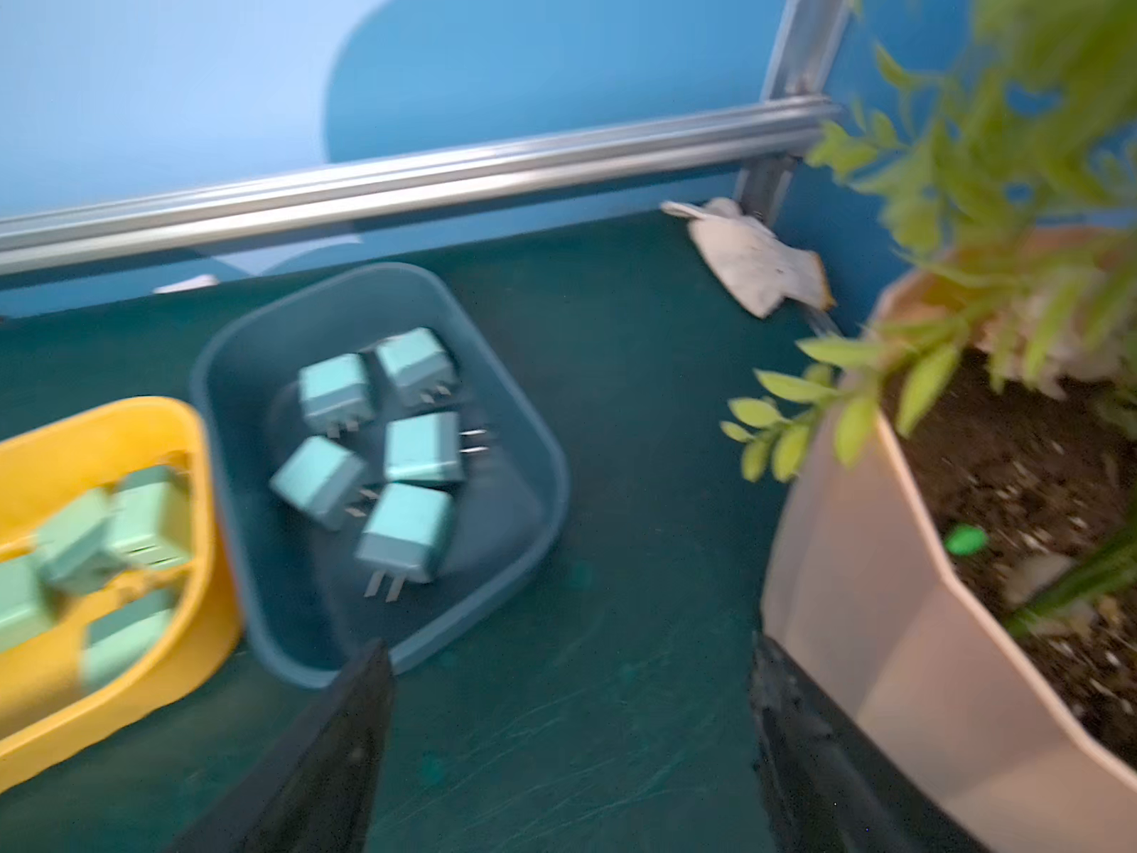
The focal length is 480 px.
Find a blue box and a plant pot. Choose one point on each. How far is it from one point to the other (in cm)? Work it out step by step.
Blue box: at (527, 413), depth ~ 28.3 cm
Plant pot: at (859, 590), depth ~ 16.9 cm
Gap in the image plane ~ 13.7 cm
Depth gap = 28.3 - 16.9 = 11.4 cm
Total distance = sqrt(gap in the image plane**2 + depth gap**2) = sqrt(13.7**2 + 11.4**2) = 17.8 cm
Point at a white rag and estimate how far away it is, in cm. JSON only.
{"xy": [750, 254], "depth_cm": 43.5}
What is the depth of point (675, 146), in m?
0.429
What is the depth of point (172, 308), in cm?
43.8
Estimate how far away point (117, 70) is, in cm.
33.3
